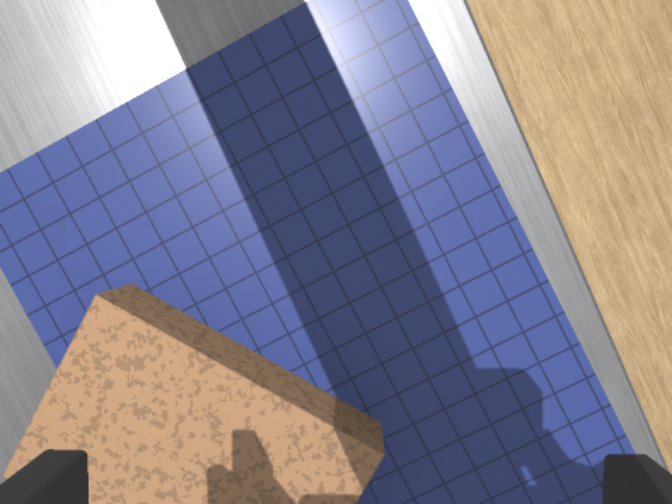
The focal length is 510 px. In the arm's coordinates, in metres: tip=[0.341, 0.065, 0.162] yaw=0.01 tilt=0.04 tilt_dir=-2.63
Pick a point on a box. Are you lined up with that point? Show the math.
Box: pixel (194, 416)
Where the gripper would land: (354, 340)
Offset right in the picture ≈ -0.061 m
Offset up in the picture ≈ -0.022 m
Picture right, in the arm's axes = (cos(yaw), sin(yaw)) = (cos(0.01), sin(0.01)) = (1.000, 0.010)
Picture up, in the arm's axes = (-sin(yaw), cos(yaw)) = (-0.010, 1.000)
Move = offset right × picture right + offset up × picture up = -0.061 × (1.000, 0.010) + (-0.022) × (-0.010, 1.000) = (-0.061, -0.023) m
Goal = tip + move = (0.341, 0.065) + (-0.061, -0.023) = (0.280, 0.042) m
Distance to move = √((-0.061)² + (-0.023)²) = 0.065 m
Lined up (within 0.02 m)? 0.065 ≥ 0.02, so no
